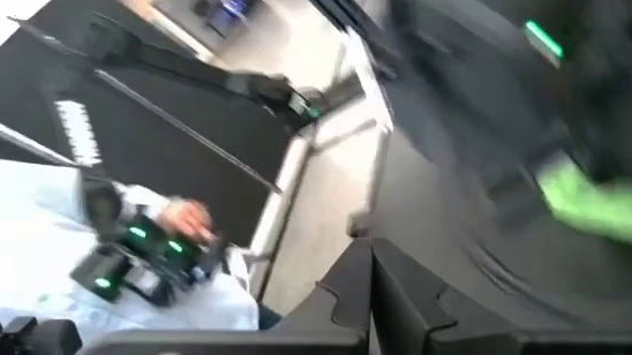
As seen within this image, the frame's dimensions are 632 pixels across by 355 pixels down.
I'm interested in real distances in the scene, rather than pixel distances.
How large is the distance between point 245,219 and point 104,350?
2618mm

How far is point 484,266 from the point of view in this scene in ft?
1.007

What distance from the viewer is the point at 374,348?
34.8cm

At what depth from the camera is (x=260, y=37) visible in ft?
14.706

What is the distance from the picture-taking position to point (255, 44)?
445.7 cm

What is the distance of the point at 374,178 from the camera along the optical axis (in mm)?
491

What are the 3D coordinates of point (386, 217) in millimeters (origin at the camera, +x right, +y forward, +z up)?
(83, 431, -46)

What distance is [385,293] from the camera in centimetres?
8.1

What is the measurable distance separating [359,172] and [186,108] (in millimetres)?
1213

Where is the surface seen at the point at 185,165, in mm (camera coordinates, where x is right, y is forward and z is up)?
(-832, 2419, 77)

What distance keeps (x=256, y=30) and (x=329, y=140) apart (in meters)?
2.450

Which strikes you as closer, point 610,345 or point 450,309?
point 610,345

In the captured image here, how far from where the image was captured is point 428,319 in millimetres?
59

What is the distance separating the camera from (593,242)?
254 millimetres

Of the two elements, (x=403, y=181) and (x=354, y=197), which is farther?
(x=354, y=197)

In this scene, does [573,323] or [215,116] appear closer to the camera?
[573,323]

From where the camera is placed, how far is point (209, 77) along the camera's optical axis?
2.131 feet

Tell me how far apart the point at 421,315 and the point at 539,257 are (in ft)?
0.880

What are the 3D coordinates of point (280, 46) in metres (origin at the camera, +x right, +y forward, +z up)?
(-0.415, 4.524, 1.562)

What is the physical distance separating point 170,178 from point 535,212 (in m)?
2.323

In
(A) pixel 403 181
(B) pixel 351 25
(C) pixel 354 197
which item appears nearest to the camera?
(A) pixel 403 181

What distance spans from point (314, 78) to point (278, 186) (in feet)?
3.354

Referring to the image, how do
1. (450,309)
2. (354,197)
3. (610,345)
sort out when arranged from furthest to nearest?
1. (354,197)
2. (450,309)
3. (610,345)
